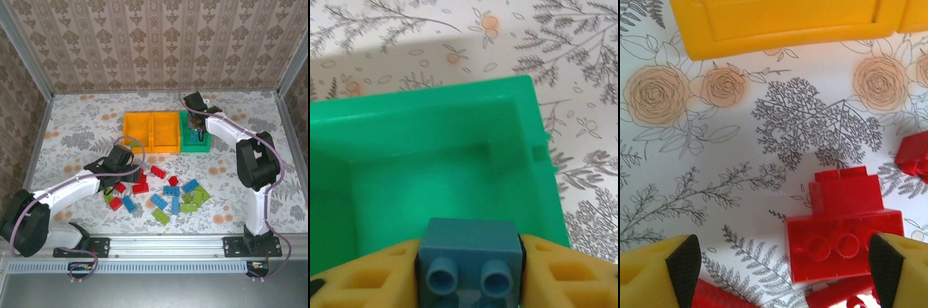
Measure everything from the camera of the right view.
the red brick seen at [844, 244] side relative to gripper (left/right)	right
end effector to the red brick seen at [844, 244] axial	3.0 cm
